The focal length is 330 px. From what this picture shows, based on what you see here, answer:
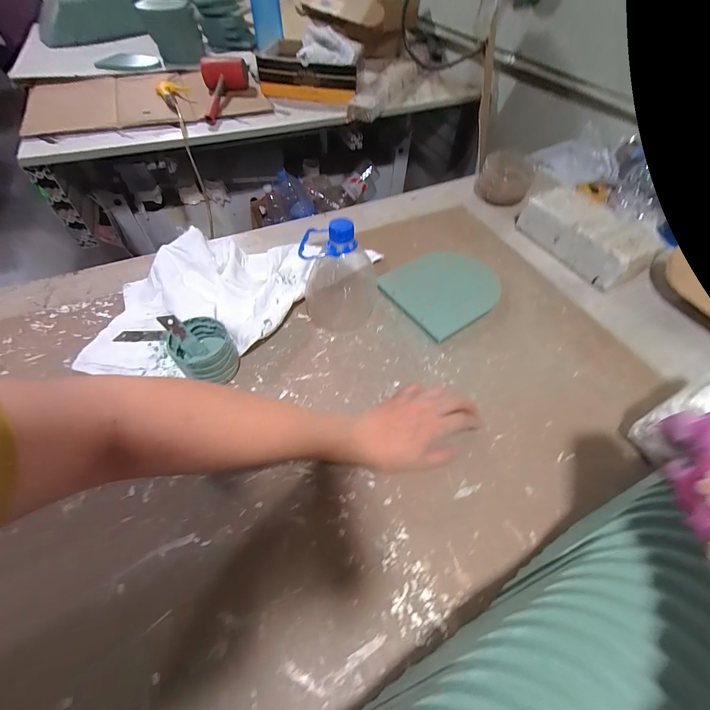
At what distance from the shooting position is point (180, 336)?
38.1 centimetres

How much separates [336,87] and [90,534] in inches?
50.05

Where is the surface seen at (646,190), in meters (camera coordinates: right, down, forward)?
(0.592, -0.334, 0.678)

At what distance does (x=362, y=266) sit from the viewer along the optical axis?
533 millimetres

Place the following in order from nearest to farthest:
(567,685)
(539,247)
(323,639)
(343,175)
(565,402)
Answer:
(567,685), (323,639), (565,402), (539,247), (343,175)

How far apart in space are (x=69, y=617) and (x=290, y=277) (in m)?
0.435

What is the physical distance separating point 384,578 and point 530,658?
13.3cm

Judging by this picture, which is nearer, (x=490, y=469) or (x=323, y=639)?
(x=323, y=639)

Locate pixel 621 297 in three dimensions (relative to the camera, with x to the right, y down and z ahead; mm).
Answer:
(429, -92, 538)

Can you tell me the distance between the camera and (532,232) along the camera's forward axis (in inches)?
24.29

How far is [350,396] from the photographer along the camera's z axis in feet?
1.355

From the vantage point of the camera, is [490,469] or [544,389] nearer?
[490,469]

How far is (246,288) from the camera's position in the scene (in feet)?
1.564

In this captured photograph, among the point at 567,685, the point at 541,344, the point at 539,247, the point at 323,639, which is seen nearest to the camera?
the point at 567,685

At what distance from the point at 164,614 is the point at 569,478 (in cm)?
41.0

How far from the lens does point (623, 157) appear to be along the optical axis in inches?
29.90

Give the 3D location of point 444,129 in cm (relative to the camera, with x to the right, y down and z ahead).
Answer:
(36.3, -91.7, 136.1)

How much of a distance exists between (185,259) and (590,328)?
0.590 metres

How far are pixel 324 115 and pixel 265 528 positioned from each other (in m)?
1.134

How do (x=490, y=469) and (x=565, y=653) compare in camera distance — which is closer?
(x=565, y=653)

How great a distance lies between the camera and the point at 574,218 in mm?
560

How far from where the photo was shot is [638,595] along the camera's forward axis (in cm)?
20.9

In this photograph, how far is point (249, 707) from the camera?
0.252 m
